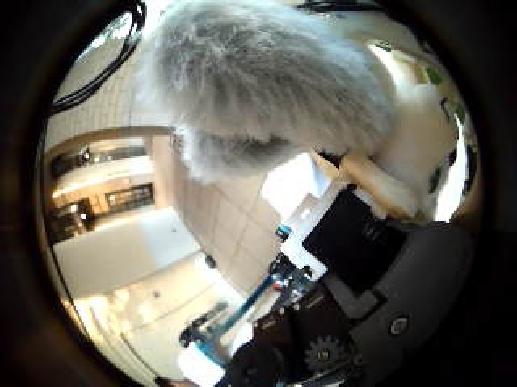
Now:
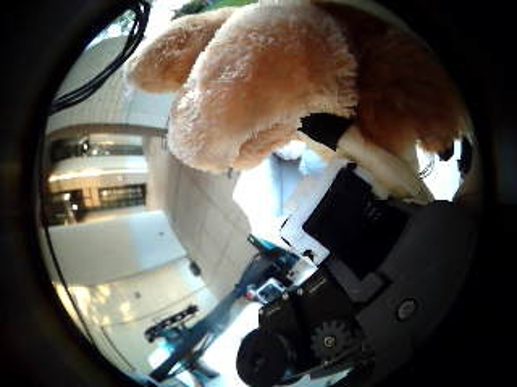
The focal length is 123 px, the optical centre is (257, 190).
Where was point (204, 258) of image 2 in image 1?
[219, 251]
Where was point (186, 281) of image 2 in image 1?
[203, 275]
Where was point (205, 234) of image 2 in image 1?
[220, 227]
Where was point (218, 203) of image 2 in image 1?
[231, 196]
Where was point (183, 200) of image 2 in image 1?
[193, 196]
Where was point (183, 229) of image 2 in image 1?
[196, 224]
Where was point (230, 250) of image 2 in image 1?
[246, 241]
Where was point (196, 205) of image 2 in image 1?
[207, 199]
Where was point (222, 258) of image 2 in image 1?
[238, 250]
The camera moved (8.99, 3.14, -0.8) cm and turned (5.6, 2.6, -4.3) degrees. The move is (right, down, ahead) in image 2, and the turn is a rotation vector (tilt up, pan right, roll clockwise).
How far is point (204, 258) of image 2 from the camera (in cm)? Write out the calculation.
In image 1: (219, 251)
Lens distortion: too large to triangulate
Depth: about 221.1 cm
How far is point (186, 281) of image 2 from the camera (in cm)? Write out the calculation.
In image 1: (203, 275)
Lens distortion: too large to triangulate
Depth: about 221.9 cm
